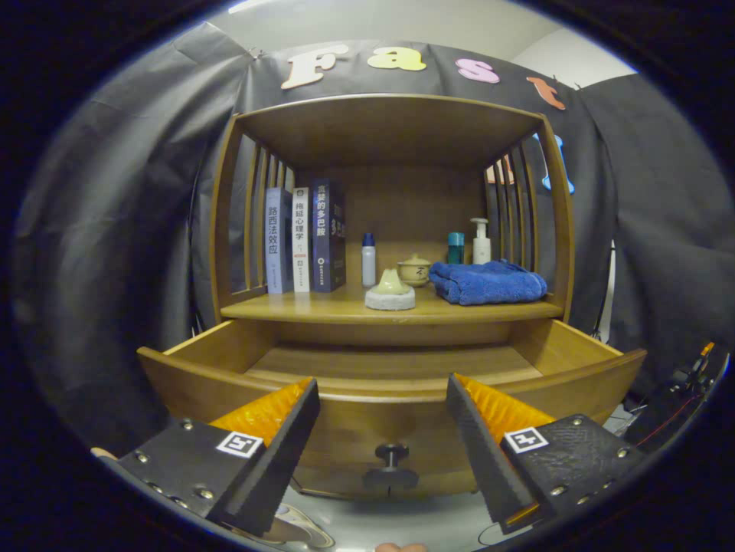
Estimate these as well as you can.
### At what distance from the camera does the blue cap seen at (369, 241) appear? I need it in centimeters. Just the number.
60.5

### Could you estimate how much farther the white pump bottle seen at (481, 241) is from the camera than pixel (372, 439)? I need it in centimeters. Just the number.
43.8

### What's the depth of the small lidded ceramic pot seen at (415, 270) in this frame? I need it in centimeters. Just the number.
57.5

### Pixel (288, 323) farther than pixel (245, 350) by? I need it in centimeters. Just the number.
12.2

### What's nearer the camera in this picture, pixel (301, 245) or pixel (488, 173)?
pixel (301, 245)

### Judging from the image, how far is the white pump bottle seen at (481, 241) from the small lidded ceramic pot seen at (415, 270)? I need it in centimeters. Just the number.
19.8

